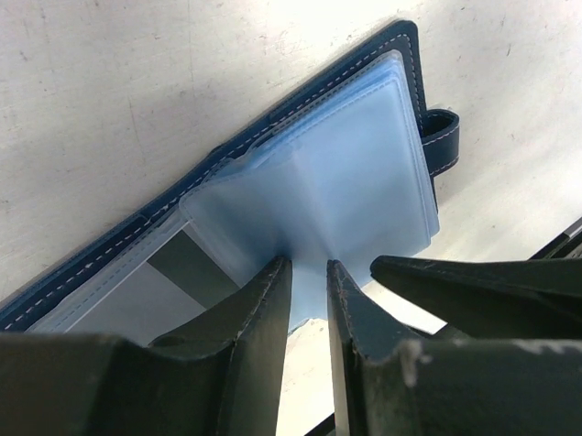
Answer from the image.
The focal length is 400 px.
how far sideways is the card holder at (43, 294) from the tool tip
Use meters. Left 0.068 m.
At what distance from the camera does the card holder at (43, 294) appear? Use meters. Approximately 0.105 m.
